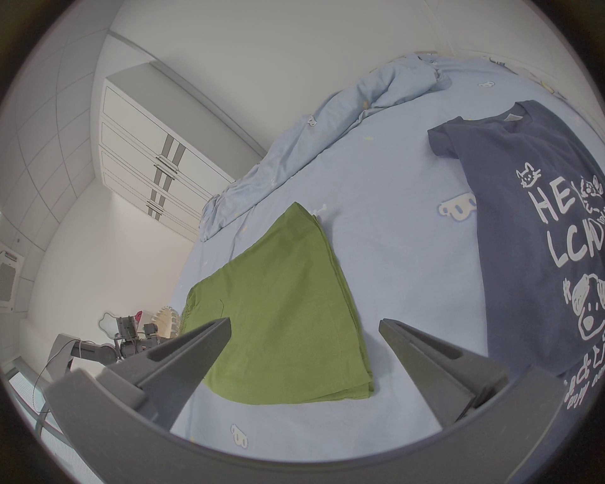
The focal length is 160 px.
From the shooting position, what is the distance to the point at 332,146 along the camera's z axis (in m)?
0.42

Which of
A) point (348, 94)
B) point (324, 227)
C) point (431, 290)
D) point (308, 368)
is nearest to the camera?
point (431, 290)

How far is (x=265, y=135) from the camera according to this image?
133.2cm

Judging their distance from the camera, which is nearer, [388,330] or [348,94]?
[388,330]

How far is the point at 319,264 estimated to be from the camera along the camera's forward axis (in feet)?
0.76

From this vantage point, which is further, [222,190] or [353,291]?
[222,190]

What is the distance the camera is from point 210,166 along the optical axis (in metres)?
1.09

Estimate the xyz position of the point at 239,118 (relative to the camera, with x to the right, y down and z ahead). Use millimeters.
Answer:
(-560, -1106, 1189)

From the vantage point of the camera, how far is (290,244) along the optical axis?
288 mm

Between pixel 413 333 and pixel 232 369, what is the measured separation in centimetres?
27.0

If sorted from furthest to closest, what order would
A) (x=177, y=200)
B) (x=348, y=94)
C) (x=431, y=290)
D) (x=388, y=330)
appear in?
1. (x=177, y=200)
2. (x=348, y=94)
3. (x=431, y=290)
4. (x=388, y=330)

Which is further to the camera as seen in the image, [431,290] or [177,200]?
[177,200]

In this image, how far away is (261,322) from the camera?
23.7 centimetres

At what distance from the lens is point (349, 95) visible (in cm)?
38.1

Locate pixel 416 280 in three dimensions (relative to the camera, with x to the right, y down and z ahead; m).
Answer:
(0.112, 0.037, 0.139)

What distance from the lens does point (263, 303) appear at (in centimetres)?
26.2

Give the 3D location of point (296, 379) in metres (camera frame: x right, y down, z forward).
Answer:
(-0.007, 0.152, 0.148)

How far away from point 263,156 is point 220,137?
0.46 m

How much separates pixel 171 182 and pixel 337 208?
1688 millimetres

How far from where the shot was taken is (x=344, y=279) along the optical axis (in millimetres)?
195

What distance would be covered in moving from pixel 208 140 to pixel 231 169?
0.32 m

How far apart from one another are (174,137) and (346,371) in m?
1.51

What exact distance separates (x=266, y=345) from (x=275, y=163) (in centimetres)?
52.7
